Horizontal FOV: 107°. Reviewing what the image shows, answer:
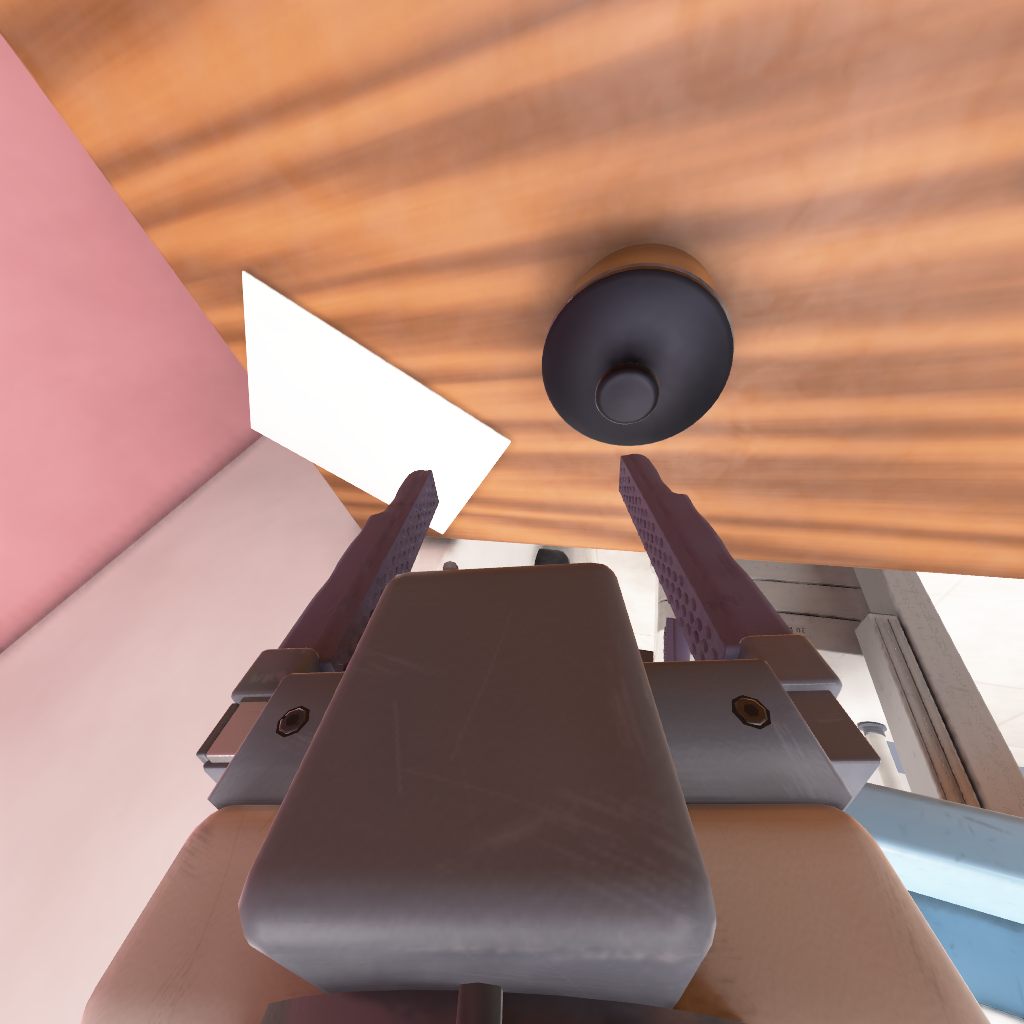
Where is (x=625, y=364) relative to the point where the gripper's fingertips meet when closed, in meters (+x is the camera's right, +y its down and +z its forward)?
(0.057, -0.067, 0.042)

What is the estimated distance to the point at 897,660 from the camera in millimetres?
601

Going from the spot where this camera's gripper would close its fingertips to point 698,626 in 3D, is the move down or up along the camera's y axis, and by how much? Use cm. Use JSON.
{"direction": "down", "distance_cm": 4.0}

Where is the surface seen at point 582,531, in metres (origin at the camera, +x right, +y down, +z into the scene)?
(0.086, 0.024, 0.460)

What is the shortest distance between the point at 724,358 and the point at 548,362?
0.337 ft

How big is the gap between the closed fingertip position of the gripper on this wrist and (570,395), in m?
0.116

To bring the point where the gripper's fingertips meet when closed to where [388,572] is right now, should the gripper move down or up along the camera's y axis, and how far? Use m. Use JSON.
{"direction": "down", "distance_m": 0.033}

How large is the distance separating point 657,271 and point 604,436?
4.13 inches

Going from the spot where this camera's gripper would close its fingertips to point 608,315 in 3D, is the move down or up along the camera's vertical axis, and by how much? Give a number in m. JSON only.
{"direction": "up", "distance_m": 0.097}

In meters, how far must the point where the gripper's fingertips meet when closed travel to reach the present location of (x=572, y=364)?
0.113

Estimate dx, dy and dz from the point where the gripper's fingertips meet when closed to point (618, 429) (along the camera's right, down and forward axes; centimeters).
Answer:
(6.9, -4.4, 9.8)

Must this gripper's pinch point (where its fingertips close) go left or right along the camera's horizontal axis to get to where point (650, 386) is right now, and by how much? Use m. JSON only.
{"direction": "right", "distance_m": 0.070}

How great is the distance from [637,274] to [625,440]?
0.343 ft

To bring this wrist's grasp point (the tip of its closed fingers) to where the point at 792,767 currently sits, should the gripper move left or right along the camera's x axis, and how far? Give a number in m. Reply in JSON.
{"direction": "right", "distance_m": 0.028}

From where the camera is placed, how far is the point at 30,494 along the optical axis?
0.628 metres

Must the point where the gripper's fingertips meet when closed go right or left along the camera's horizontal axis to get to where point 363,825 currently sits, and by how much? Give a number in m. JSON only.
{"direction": "left", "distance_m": 0.017}

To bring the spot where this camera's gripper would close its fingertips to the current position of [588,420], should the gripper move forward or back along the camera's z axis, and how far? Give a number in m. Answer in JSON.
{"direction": "forward", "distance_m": 0.100}

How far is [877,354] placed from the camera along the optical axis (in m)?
0.254

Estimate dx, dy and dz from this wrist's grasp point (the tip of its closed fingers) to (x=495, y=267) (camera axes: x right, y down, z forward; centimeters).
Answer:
(-1.8, -16.5, 11.0)

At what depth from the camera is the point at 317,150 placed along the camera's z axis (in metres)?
0.257
